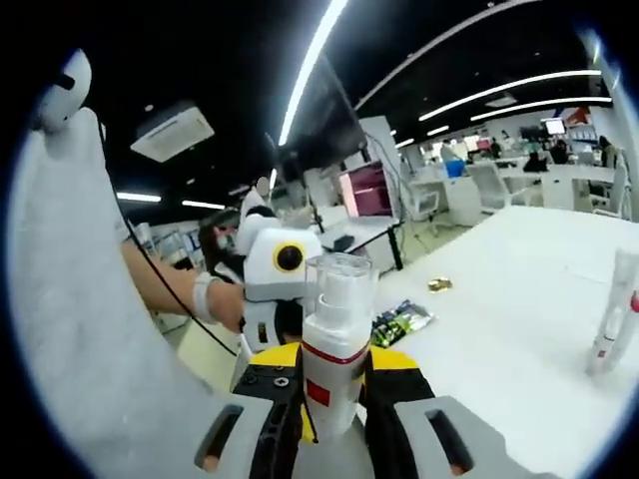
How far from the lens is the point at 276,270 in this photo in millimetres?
173

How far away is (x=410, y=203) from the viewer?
2980mm

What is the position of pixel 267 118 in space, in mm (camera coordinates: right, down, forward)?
(-1036, -2098, 2771)

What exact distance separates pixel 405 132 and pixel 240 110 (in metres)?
4.13

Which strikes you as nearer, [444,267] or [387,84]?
[444,267]

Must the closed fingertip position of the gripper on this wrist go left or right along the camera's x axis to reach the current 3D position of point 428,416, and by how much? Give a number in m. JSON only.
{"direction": "right", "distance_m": 0.020}

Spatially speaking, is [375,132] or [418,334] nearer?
[418,334]

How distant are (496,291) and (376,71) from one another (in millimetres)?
3503

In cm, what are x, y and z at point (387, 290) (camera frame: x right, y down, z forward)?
(16.0, 11.8, 58.8)

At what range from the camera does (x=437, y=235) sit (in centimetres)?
269.8

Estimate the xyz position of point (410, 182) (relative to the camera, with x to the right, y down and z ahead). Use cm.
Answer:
(131.9, -114.4, 325.6)

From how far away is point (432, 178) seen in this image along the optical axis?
2898mm

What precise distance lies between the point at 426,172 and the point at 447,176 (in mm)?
490

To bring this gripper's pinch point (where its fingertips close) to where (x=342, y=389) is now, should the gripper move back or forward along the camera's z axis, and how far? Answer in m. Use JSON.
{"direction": "back", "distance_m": 0.040}

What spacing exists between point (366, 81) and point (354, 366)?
3.89 metres

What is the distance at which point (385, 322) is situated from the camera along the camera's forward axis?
0.45 meters

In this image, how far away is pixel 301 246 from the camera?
176 mm

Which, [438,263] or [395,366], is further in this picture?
[438,263]

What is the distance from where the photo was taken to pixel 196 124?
1.82m

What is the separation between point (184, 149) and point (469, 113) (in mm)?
6018

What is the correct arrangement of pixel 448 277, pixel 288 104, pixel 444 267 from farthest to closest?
1. pixel 288 104
2. pixel 444 267
3. pixel 448 277

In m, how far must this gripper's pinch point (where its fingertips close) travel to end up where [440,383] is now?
0.26

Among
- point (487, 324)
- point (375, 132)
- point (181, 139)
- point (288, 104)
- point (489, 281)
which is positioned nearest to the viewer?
point (487, 324)

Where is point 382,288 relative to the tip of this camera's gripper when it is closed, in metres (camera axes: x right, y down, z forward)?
(0.140, 0.061, 0.485)

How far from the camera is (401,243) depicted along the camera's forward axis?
2.87 meters

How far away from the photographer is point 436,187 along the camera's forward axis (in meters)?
2.78

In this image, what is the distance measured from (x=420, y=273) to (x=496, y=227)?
0.46 metres
